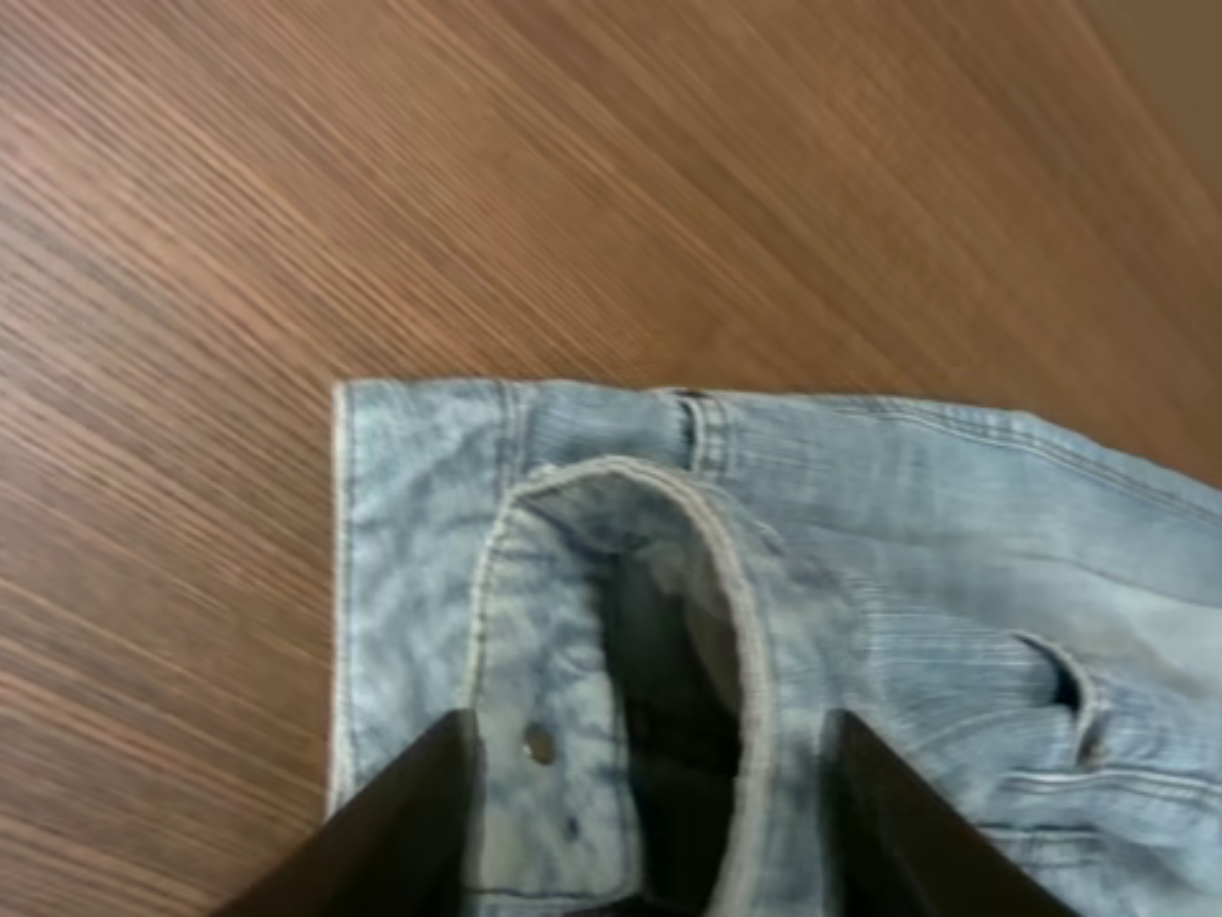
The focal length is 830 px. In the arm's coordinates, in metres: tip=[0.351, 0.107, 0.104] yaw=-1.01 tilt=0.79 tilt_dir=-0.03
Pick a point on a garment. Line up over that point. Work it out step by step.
Garment: at (892, 523)
Going straight down, the gripper lands at: (416, 677)
Error right in the image ≈ 0.154 m
Error up in the image ≈ 0.045 m
Image right, in the arm's axes = (cos(yaw), sin(yaw)) = (cos(-1.01), sin(-1.01)) = (0.532, -0.847)
Image up, in the arm's axes = (-sin(yaw), cos(yaw)) = (0.847, 0.532)
Move = error right × image right + error up × image up = 0.154 × (0.532, -0.847) + 0.045 × (0.847, 0.532) = (0.120, -0.106) m
Target = tip + move = (0.351, 0.107) + (0.120, -0.106) = (0.471, 0.001) m
Length of the move = √(0.120² + (-0.106)²) = 0.160 m
Lined up already (within 0.02 m)? 0.160 ≥ 0.02, so no
